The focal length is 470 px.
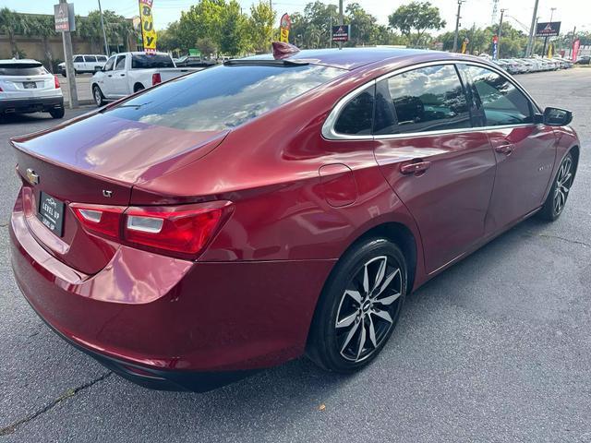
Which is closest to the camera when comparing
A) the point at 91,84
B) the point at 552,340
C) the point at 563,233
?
the point at 552,340

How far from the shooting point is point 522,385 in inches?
96.5

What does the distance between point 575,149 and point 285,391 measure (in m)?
4.09

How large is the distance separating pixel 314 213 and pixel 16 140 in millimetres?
1765

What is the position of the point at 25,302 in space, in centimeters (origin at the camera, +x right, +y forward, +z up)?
(-185, 319, -55)

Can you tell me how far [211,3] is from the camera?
51656 mm

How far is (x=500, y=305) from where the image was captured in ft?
10.7

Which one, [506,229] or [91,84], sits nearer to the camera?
[506,229]

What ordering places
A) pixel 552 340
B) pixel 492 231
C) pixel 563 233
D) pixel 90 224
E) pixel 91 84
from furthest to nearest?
pixel 91 84, pixel 563 233, pixel 492 231, pixel 552 340, pixel 90 224

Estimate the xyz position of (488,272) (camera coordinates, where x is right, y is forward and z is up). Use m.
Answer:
(1.54, 3.73, -0.41)

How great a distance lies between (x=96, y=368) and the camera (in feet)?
8.36

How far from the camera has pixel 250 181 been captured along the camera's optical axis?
1.84 metres

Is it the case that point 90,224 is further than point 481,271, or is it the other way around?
point 481,271

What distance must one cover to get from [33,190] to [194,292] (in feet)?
4.02

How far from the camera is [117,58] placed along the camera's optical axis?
14.8 m

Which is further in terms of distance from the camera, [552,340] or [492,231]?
[492,231]

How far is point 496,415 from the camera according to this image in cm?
224

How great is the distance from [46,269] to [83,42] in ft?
225

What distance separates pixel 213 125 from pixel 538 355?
2.23 m

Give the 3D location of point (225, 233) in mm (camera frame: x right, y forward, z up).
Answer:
(-263, 1760, -47)

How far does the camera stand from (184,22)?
56188mm

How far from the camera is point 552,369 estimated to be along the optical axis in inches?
102

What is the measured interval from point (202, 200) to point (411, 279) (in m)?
1.59
